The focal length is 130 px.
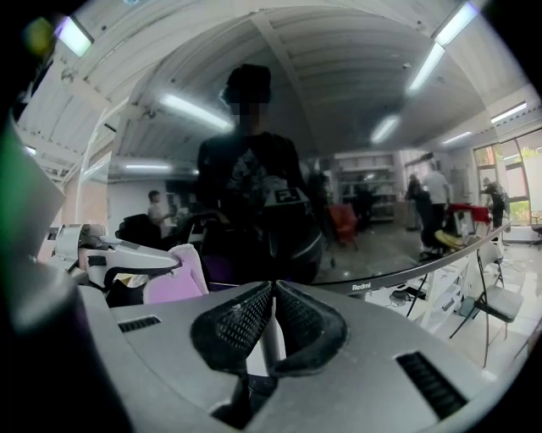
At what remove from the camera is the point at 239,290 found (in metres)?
0.082

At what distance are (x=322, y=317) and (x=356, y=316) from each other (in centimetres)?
1.7

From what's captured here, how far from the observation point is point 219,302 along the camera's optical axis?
2.53 inches

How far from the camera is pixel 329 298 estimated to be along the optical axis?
0.227 feet

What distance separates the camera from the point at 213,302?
0.208 feet

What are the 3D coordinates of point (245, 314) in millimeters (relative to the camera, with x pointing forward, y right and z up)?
(71, -18, -63)

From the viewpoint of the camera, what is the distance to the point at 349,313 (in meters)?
0.051

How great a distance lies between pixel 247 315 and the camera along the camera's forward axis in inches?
2.89

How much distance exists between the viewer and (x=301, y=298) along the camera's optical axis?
7.5 cm

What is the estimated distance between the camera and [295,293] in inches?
3.22

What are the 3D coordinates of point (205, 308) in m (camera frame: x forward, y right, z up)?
(0.056, -0.037, -0.049)

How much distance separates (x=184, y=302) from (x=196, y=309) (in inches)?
0.50

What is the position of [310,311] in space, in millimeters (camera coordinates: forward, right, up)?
(64, 22, -55)

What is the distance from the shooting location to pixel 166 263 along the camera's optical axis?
0.347 feet
